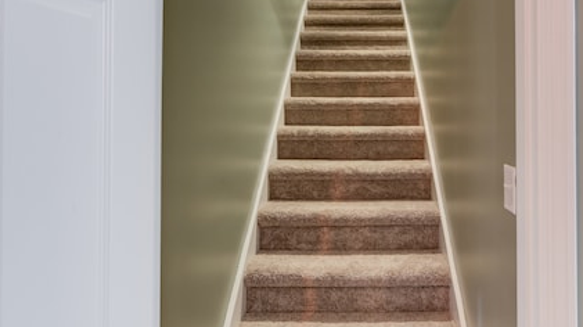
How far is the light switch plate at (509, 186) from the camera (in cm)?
100.8
